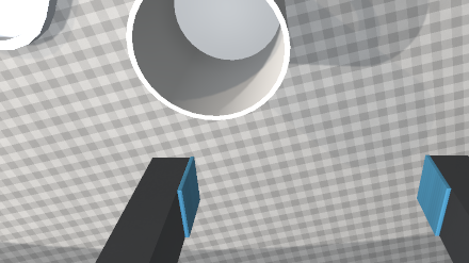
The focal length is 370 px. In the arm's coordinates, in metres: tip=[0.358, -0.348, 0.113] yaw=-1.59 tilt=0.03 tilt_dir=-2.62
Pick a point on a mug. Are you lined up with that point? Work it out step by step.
Mug: at (212, 27)
Going straight down, the gripper lands at: (290, 34)
Gap right in the picture ≈ -0.062 m
Gap up in the picture ≈ 0.009 m
Picture right, in the arm's axes = (cos(yaw), sin(yaw)) = (cos(-1.59), sin(-1.59)) = (-0.019, -1.000)
Picture up, in the arm's axes = (-sin(yaw), cos(yaw)) = (1.000, -0.019)
Move = gap right · picture right + gap up · picture up = -0.062 · (-0.019, -1.000) + 0.009 · (1.000, -0.019) = (0.010, 0.062) m
Target = tip + move = (0.358, -0.348) + (0.010, 0.062) = (0.368, -0.286) m
Distance to move = √(0.010² + 0.062²) = 0.063 m
Lined up (within 0.02 m)? 0.063 ≥ 0.02, so no
